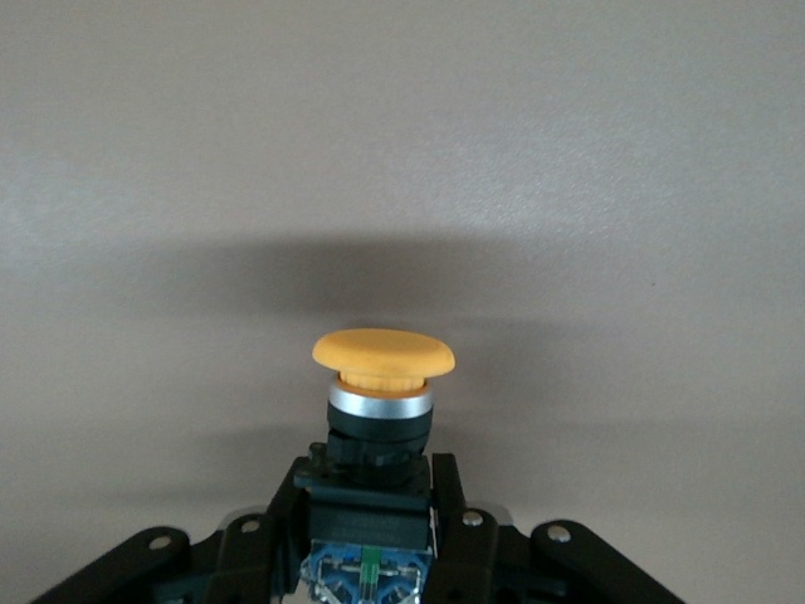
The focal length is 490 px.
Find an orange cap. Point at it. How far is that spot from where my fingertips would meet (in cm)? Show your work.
Where the fingertips would meet: at (373, 481), depth ≈ 16.4 cm
Orange cap: at (383, 352), depth ≈ 13.1 cm
Ahead = object depth - fingertip depth = 13.1 - 16.4 = -3.3 cm
Right of the fingertips ≈ 0.5 cm
Down from the fingertips ≈ -4.7 cm
Distance = sqrt(ahead^2 + right^2 + down^2) = sqrt((-3.3)^2 + 0.5^2 + (-4.7)^2) = 5.8 cm
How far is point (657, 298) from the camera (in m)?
0.171
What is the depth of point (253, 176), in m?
0.176
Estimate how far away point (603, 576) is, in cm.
9.4
